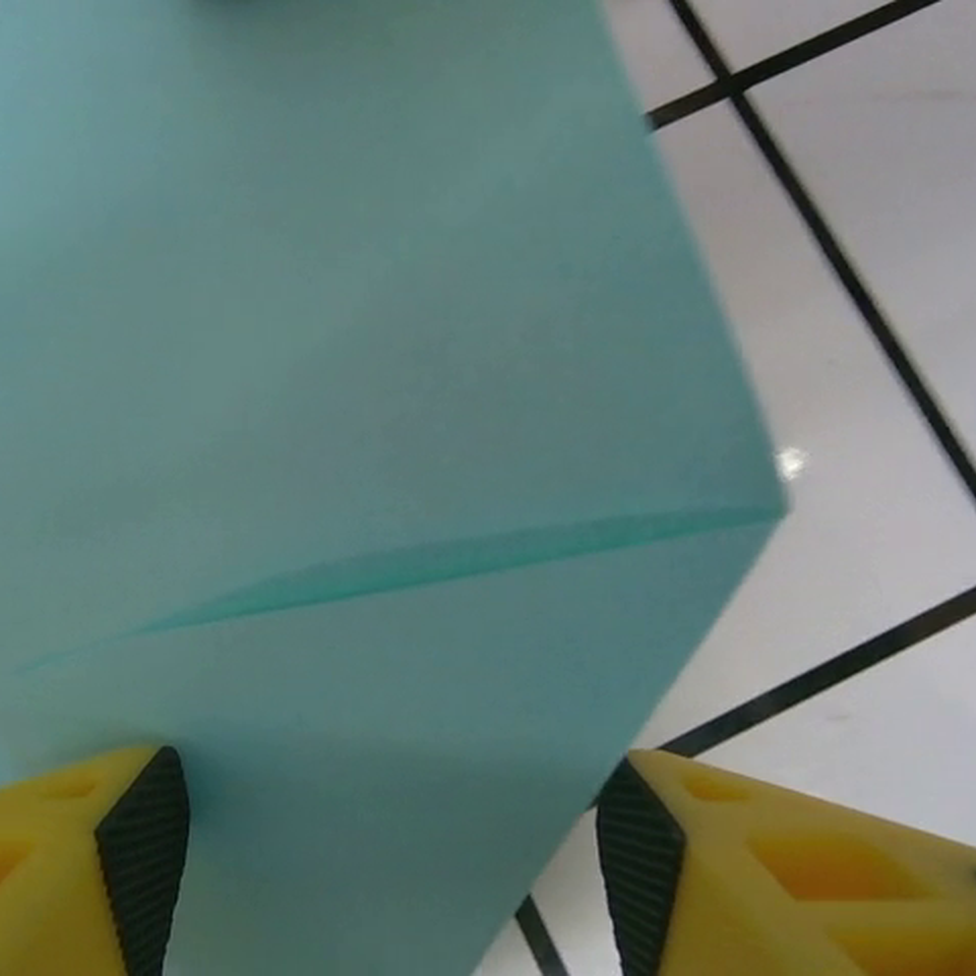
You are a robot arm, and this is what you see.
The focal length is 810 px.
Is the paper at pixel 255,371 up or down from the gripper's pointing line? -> Up.
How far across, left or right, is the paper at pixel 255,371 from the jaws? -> Left: 23 millimeters.
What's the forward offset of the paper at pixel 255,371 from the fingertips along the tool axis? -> About 65 millimeters.
